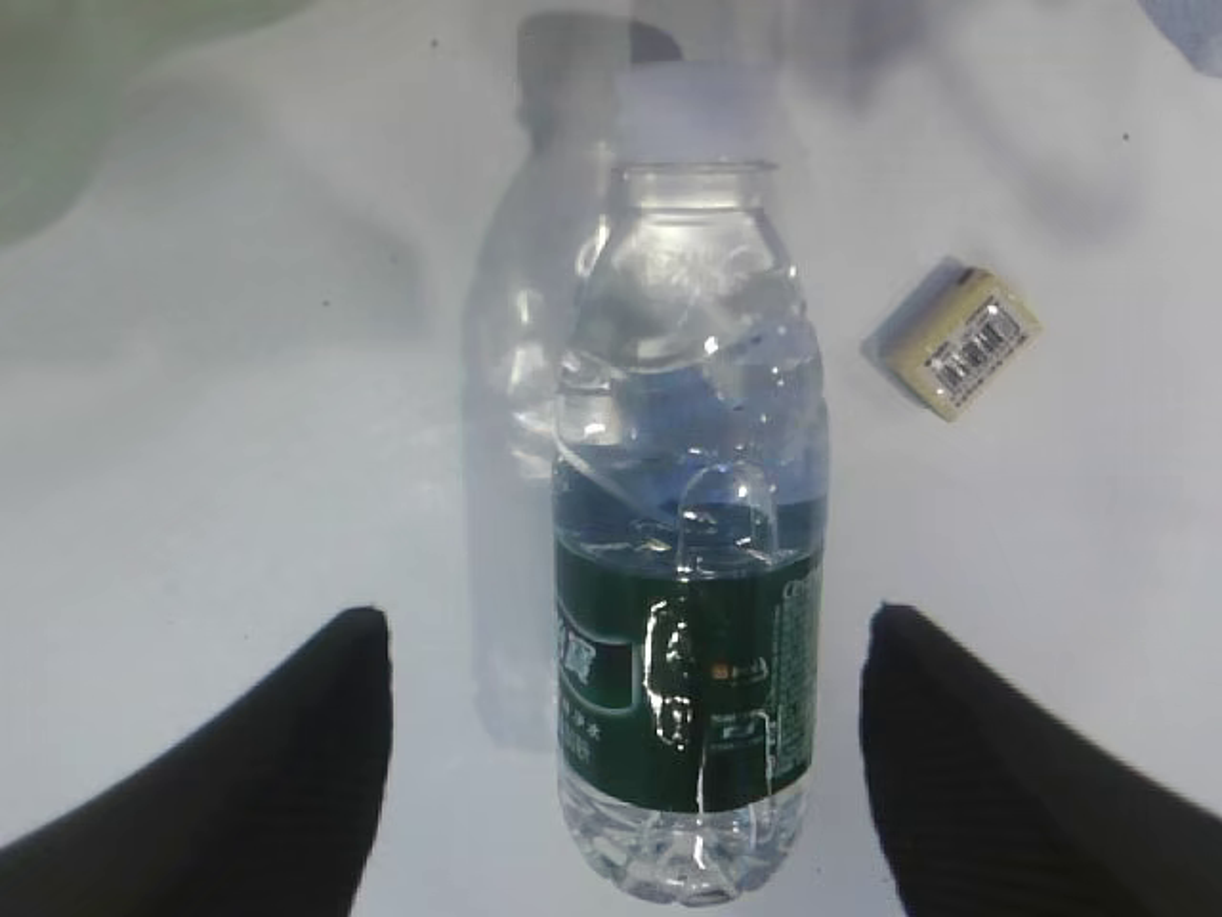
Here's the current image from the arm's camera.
What's the grasp width for the green label, in inches? Answer in JSON.
=> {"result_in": 2.2}
What distance separates the bottle from the camera, in inches? Answer in JSON.
=> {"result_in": 7.4}
What depth would a depth sensor at the camera report for the green label, in inches? Answer in JSON.
=> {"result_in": 7.5}
